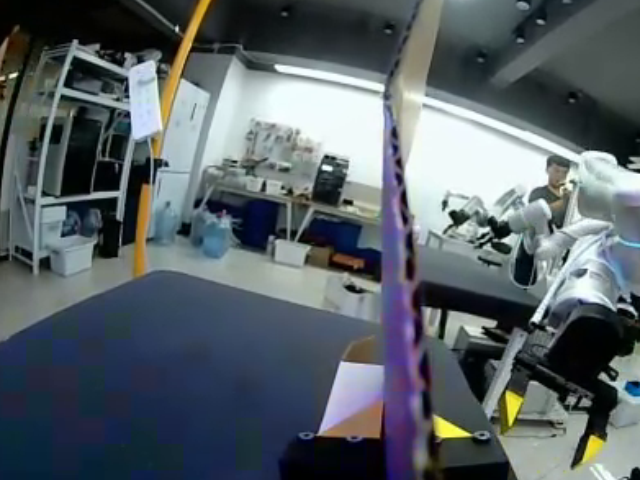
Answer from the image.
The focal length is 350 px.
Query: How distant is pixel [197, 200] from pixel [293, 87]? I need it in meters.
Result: 2.109 m
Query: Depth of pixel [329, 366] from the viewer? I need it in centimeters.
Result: 49.0 cm
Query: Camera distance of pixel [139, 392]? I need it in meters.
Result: 0.332 m
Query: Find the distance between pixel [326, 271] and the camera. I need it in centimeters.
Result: 417.0 cm
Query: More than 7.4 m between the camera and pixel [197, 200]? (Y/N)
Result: N
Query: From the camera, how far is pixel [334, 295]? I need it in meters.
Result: 2.429 m
